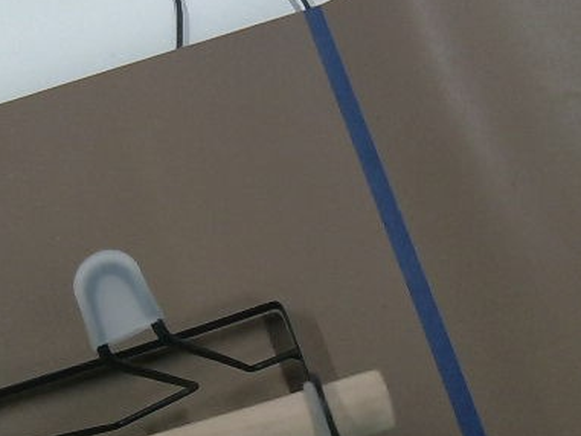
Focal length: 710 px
Q1. Can you tell how far point 363,287 is from the camera?
A1. 35.4 cm

Q2. Measured from the camera, is point 118,49 farther than point 418,362? True or false?
A2. true

Q3. How far back from the lens is point 28,327?
A3. 35.5 cm

Q4. Does the gap between the lens and point 250,169 exceed 20 cm? True or false?
A4. true

Q5. If I'm looking through this camera, how far away is point 314,198?
A5. 37.1 cm

